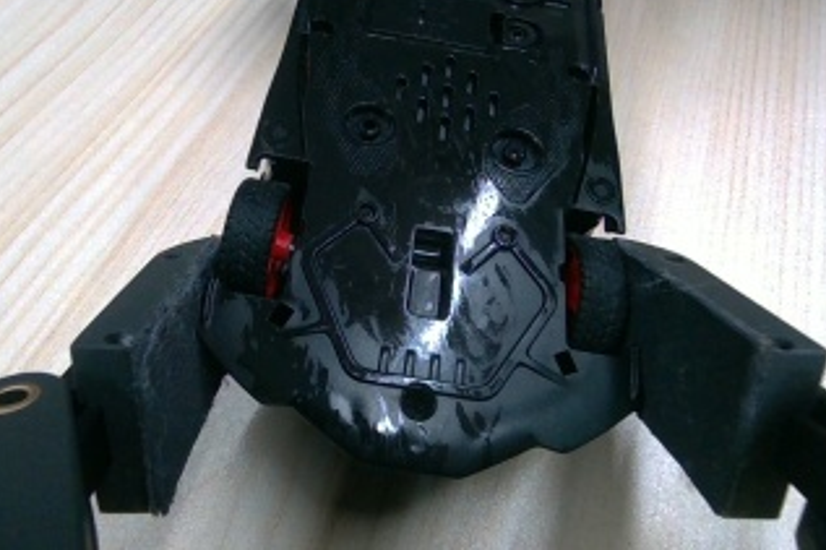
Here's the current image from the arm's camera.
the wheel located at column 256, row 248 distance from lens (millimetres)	84
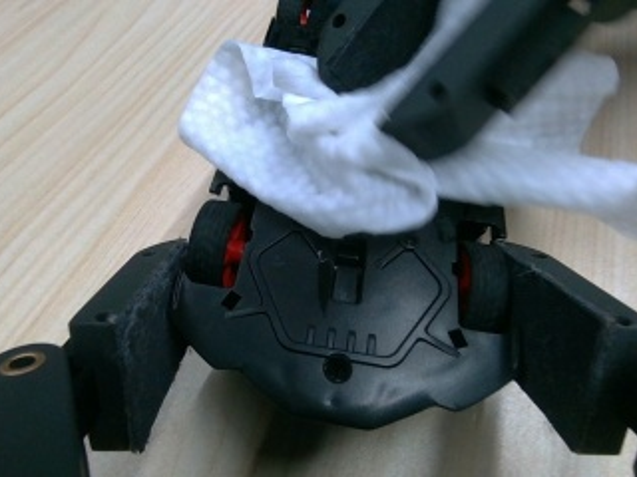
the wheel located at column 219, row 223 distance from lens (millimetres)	86
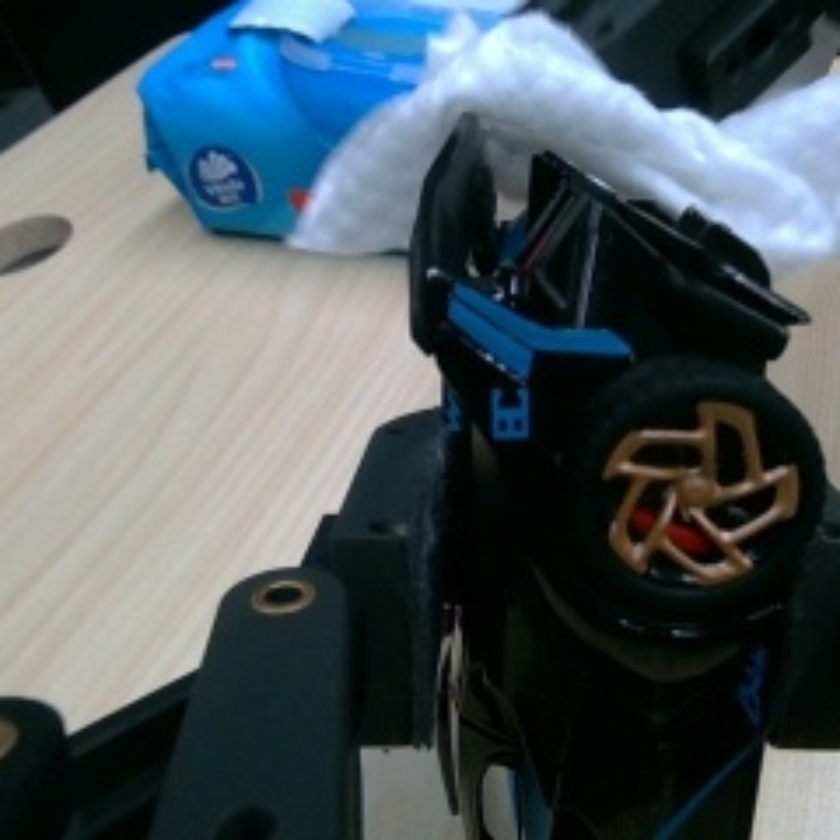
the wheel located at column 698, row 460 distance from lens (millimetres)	73
